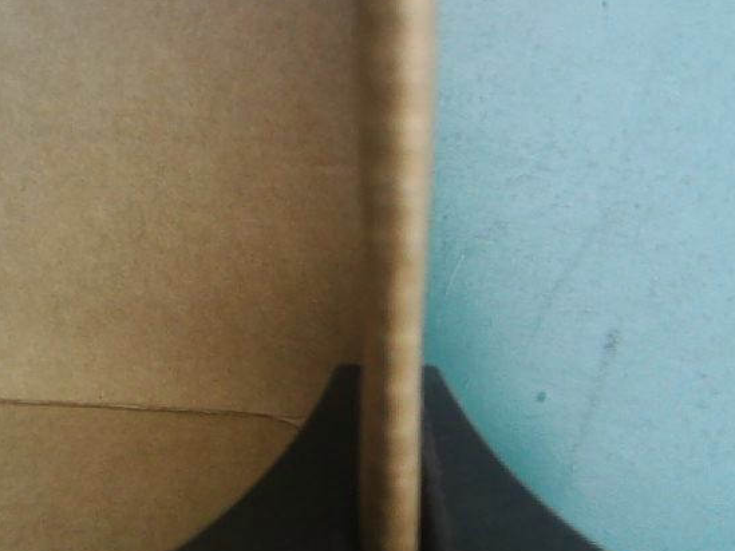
Input: Give an estimate of the distance between the surface at x=501, y=106 and the cover at x=596, y=218. No need to be exact.
Output: My estimate is 6 centimeters.
Input: Give an estimate of the distance between the surface at x=708, y=66 and the surface at x=459, y=181. No need to be exact.
Output: My estimate is 12 centimeters.
Input: Give an estimate of the distance between the surface at x=560, y=502 and the surface at x=728, y=312. No need to be exact.
Output: My estimate is 11 centimeters.
Input: Give an estimate of the distance between the surface at x=311, y=539 and the surface at x=549, y=258. No need to be exact.
Output: My estimate is 23 centimeters.
Input: In terms of depth, which comes first from the camera: the surface at x=311, y=539 or the surface at x=708, y=66?
Output: Going with the surface at x=311, y=539.
